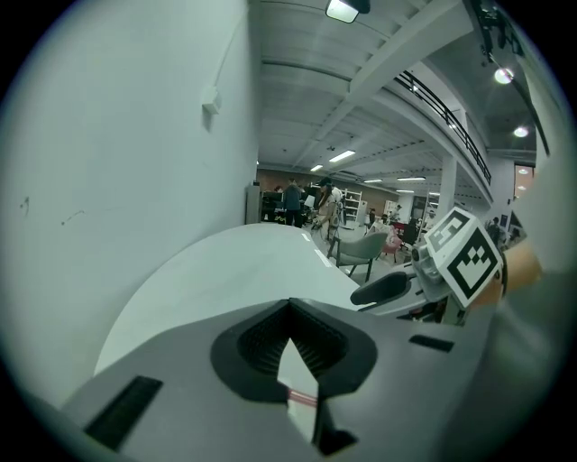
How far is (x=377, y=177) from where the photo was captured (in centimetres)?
432.7

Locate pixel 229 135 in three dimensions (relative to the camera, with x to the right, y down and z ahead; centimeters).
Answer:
(-35.2, -59.2, 69.9)

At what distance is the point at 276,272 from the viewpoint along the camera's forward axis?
1.243ft

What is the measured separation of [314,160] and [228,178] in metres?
4.50

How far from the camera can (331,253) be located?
1.37 m

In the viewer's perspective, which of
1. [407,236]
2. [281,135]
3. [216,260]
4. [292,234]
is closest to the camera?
[216,260]

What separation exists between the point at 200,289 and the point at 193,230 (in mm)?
308

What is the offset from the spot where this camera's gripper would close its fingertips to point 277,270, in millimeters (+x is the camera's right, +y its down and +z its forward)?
(-36, 58, 278)

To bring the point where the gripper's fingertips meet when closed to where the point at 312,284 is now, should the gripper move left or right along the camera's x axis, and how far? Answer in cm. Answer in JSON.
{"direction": "right", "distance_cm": 5.8}

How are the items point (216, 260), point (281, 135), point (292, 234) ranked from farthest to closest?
point (281, 135)
point (292, 234)
point (216, 260)

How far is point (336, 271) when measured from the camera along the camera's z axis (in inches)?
16.43

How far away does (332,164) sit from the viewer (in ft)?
14.43

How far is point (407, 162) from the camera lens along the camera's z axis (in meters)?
3.15

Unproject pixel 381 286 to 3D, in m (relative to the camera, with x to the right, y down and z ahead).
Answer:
(0.148, 0.085, 0.179)

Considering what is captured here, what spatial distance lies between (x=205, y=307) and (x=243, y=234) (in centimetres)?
48.4

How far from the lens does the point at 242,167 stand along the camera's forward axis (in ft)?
3.90

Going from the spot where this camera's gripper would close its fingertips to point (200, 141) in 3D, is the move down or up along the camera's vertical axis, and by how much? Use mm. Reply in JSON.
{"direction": "up", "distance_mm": 406}

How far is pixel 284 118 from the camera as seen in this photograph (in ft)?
7.58

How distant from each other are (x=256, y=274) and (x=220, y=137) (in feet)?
2.30

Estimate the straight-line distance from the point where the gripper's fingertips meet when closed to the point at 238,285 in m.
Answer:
0.23

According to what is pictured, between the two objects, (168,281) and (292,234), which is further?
(292,234)

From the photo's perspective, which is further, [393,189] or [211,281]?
[393,189]

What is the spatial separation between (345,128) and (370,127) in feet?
1.69

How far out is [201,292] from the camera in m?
0.25

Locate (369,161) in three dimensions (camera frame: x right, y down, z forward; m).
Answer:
(2.712, -2.314, 3.807)

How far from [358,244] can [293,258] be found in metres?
0.86

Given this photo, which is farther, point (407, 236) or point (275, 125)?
point (407, 236)
